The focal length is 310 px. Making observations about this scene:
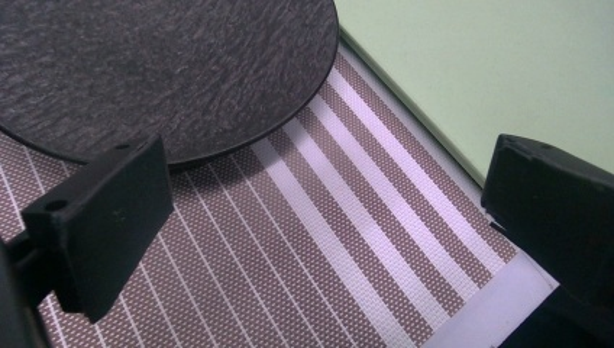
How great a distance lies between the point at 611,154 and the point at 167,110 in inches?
11.11

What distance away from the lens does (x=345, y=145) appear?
0.613 ft

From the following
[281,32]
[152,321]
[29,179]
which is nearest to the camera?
[152,321]

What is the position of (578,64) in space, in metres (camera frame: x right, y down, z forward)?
(0.210, -0.084, 0.239)

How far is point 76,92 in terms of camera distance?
0.169m

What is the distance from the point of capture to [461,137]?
7.70 inches

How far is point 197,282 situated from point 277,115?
9.1 centimetres

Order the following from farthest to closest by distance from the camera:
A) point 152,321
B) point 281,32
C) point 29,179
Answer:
1. point 281,32
2. point 29,179
3. point 152,321

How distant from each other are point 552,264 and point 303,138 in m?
0.134

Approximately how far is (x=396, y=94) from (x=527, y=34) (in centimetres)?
13.5

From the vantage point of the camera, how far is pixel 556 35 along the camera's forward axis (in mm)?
249

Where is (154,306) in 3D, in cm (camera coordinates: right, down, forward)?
(-6.8, 6.0, 13.9)

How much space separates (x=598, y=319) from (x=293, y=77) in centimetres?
20.9

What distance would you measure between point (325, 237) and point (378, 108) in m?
0.092

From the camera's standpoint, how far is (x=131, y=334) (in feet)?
0.439

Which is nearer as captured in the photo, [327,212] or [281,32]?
[327,212]

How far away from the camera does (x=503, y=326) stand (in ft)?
0.512

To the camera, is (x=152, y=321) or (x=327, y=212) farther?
(x=327, y=212)

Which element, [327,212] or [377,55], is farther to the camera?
[377,55]

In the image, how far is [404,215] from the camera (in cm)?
17.3

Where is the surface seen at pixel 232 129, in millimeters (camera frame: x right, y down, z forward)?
(-38, -22, 161)

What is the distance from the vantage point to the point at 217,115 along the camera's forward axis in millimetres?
170

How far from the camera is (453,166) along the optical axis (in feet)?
0.623
